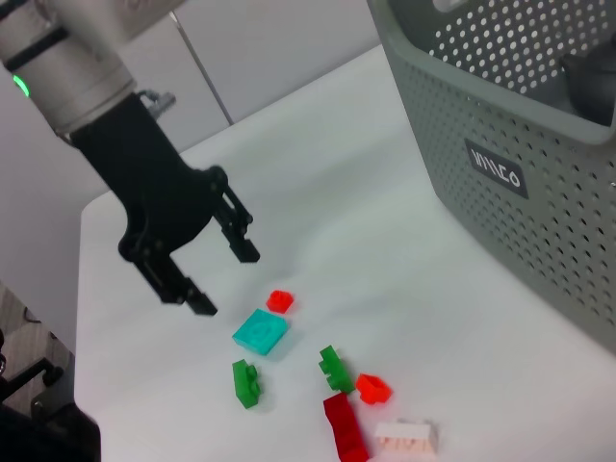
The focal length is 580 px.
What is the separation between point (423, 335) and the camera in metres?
0.384

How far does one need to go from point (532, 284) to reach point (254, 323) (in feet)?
0.662

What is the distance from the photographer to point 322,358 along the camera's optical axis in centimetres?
40.4

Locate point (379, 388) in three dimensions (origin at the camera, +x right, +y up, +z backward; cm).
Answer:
(3.9, -9.2, -35.1)

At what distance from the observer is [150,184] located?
1.152 ft

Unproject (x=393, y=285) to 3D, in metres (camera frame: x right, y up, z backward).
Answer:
(0.058, -0.038, -0.432)

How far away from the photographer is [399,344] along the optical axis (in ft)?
1.268

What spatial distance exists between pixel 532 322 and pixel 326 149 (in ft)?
1.117

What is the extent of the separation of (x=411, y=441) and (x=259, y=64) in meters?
0.593

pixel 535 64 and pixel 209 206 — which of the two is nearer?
pixel 209 206

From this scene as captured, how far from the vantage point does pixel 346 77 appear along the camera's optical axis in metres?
0.778

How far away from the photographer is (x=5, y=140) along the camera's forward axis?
2.390ft

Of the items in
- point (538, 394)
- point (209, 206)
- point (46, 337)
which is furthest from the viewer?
point (46, 337)

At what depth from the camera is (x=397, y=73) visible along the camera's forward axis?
39.9cm

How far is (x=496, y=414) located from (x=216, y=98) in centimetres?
59.5

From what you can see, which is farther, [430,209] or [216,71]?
[216,71]

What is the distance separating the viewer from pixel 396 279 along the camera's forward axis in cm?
43.5

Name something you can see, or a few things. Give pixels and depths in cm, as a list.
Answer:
- small red block (280, 300): 45.5 cm
- grey-green storage bin (500, 145): 30.0 cm
- teal block (260, 332): 43.5 cm
